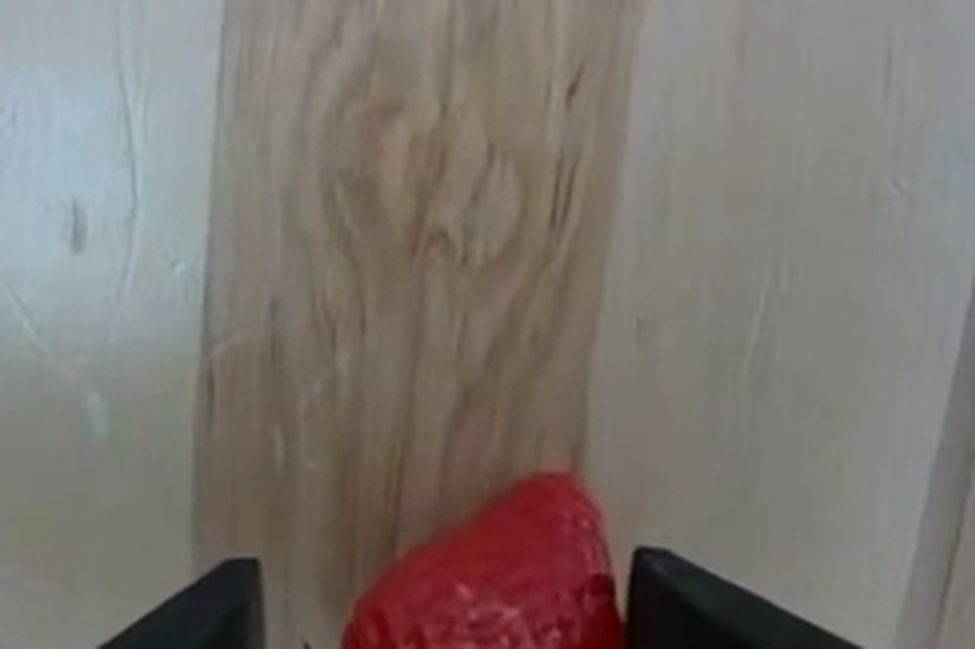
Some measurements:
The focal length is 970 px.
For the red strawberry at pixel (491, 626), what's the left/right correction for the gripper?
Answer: Roughly 0.4 cm to the right for the red strawberry at pixel (491, 626).
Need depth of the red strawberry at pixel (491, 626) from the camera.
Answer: 9.4 cm or so.
